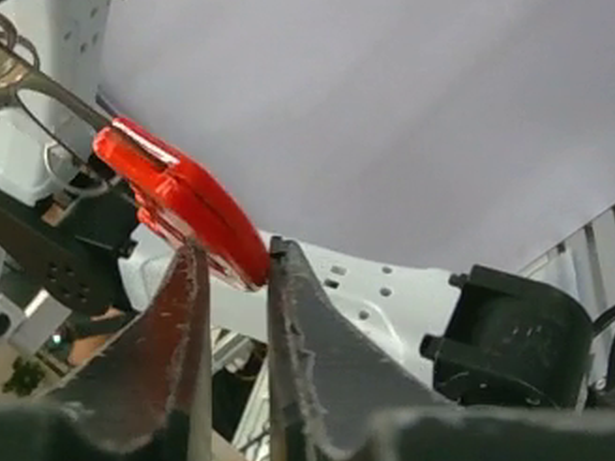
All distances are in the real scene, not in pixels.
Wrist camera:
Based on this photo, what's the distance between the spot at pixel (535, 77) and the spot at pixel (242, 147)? 27.1 centimetres.
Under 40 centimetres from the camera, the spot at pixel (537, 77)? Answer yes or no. No.
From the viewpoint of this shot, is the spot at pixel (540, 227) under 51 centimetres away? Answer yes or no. No.
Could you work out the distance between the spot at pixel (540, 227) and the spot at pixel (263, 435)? 42.8 centimetres.
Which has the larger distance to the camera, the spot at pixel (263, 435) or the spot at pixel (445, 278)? The spot at pixel (263, 435).
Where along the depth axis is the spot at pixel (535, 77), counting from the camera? 67.7 centimetres.
